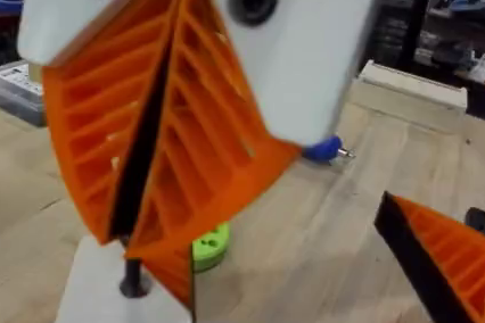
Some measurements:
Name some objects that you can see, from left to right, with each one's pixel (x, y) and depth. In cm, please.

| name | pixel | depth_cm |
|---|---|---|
| lime green plastic object | [210, 249] | 37.3 |
| blue plastic object | [327, 150] | 55.8 |
| white rectangular box | [422, 101] | 73.8 |

